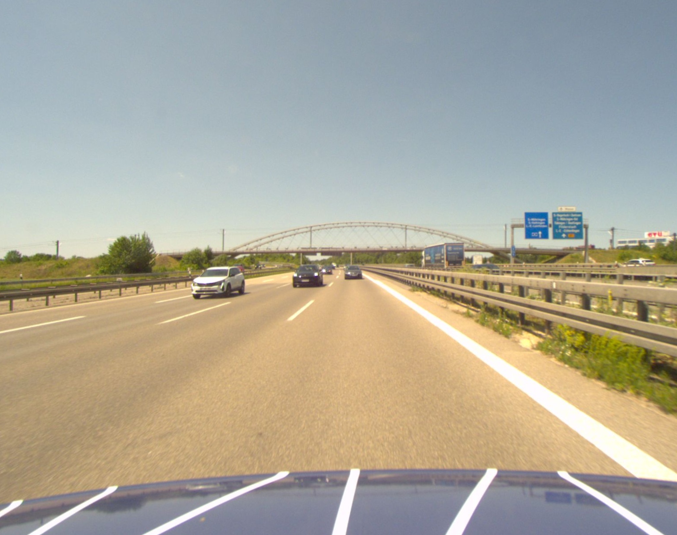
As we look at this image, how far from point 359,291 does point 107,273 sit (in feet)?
167

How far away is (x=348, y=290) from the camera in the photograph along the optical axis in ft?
79.7

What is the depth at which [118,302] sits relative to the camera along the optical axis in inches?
845

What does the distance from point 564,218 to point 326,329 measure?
228ft

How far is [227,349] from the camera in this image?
27.4 ft

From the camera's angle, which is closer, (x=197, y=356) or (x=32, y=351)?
(x=197, y=356)

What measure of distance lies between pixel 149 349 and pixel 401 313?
24.6ft

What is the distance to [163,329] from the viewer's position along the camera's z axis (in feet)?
38.1

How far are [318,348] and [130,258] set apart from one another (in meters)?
62.4

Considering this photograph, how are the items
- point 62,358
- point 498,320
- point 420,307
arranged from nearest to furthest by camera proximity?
point 62,358, point 498,320, point 420,307

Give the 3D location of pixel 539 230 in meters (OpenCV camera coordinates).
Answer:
(34.26, -6.33, 67.04)

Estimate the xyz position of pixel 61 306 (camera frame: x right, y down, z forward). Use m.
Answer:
(-13.57, 1.91, 20.56)

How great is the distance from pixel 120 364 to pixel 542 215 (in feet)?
236

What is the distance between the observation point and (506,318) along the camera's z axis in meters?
10.5

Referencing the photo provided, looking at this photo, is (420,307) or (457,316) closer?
(457,316)

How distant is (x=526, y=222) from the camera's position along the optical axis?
67379 millimetres

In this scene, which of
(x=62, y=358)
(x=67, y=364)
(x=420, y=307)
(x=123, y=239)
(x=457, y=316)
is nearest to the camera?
(x=67, y=364)

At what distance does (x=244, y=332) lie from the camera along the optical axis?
34.2 ft

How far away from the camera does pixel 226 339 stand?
9592 millimetres

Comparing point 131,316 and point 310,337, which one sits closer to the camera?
point 310,337

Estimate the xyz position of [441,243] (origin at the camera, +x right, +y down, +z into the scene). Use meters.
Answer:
(13.93, -3.16, 53.56)

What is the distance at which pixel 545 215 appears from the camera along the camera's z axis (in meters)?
67.1

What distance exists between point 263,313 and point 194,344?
5.05 meters
